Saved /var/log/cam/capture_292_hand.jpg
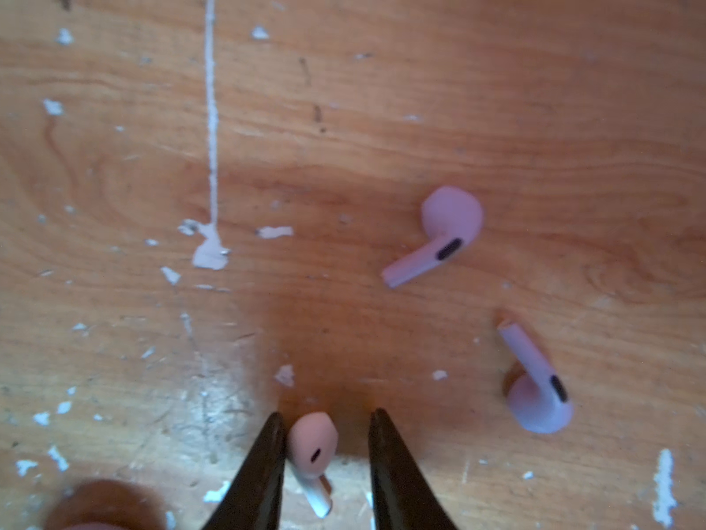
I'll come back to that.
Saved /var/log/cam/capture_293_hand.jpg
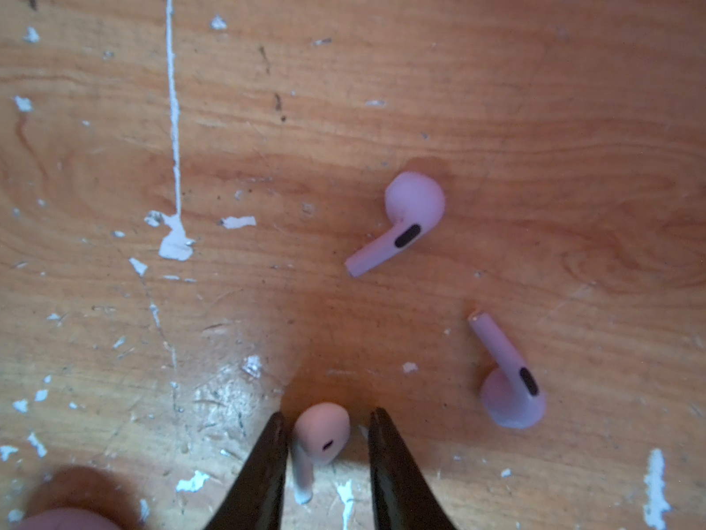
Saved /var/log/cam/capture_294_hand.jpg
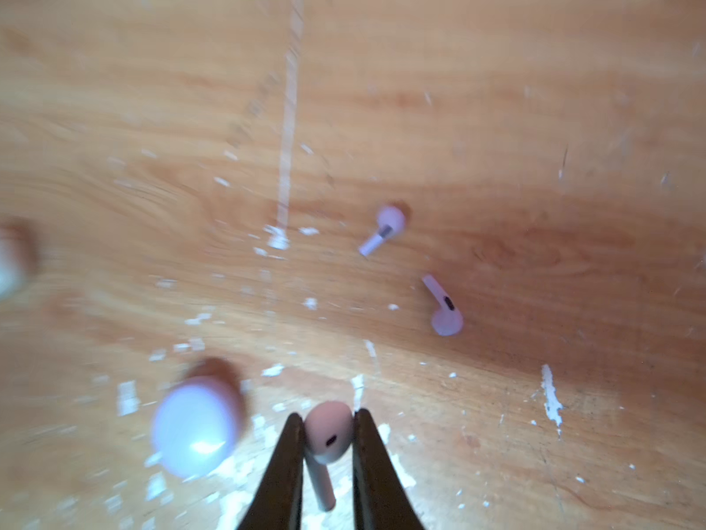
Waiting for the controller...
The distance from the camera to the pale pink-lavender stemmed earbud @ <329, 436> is 0.09 metres.
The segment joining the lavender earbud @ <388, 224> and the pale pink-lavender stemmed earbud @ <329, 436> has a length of 0.11 metres.
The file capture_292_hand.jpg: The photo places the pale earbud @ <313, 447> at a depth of 0.09 metres.
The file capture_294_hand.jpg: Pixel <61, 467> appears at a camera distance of 0.19 metres.
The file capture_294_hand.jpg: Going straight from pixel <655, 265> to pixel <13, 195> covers 0.44 metres.
